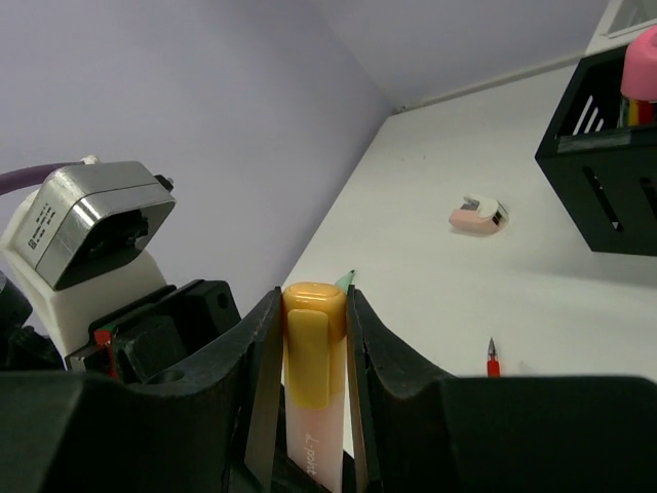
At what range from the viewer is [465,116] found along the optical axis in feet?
2.031

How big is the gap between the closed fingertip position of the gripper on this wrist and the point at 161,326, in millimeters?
62

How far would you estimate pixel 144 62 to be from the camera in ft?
1.958

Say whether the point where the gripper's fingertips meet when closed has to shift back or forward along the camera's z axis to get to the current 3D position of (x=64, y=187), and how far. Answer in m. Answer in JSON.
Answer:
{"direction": "back", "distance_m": 0.018}

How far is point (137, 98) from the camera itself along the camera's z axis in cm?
59.5

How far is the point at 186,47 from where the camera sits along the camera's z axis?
62.8 centimetres

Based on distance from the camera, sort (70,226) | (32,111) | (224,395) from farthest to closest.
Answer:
(32,111), (70,226), (224,395)

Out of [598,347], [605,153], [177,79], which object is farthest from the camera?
[177,79]

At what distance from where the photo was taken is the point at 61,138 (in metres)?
0.547

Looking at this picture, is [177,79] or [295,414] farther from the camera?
[177,79]

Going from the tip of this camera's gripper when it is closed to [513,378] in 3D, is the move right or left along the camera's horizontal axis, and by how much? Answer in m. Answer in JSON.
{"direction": "right", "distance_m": 0.021}

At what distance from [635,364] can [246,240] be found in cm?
56.5

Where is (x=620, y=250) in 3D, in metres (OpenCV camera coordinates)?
(0.245, 0.000, 0.338)

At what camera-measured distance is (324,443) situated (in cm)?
15.1

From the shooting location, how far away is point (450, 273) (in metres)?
0.463

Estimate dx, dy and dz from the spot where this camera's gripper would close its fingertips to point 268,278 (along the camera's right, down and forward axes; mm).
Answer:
(-107, 34, 588)

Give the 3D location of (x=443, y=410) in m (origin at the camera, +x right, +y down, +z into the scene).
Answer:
(0.009, 0.013, 0.033)

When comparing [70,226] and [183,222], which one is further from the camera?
[183,222]

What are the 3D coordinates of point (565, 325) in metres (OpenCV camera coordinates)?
(0.199, 0.064, 0.342)

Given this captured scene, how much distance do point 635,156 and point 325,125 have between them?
594 mm

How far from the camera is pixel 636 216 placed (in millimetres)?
293

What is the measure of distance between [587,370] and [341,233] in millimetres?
425

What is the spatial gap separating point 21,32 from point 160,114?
0.185 meters

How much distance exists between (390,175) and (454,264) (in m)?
0.254

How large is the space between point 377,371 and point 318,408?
0.076m

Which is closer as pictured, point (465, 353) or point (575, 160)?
point (575, 160)

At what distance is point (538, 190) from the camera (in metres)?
0.442
